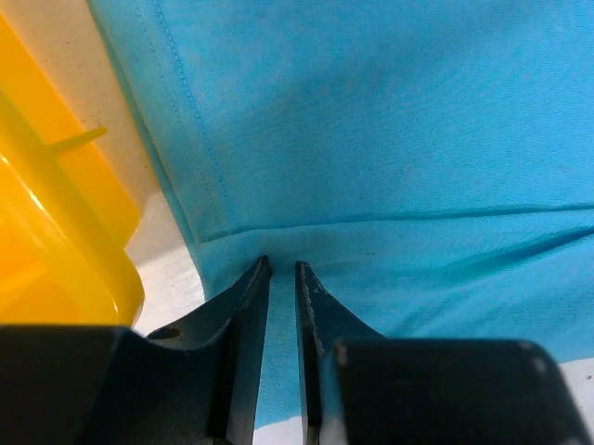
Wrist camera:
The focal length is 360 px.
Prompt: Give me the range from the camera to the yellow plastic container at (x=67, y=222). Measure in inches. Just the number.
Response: 3.1

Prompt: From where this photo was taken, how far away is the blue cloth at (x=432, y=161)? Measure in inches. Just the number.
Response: 5.5

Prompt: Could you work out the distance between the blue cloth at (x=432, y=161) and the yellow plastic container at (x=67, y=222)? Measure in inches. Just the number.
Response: 4.8

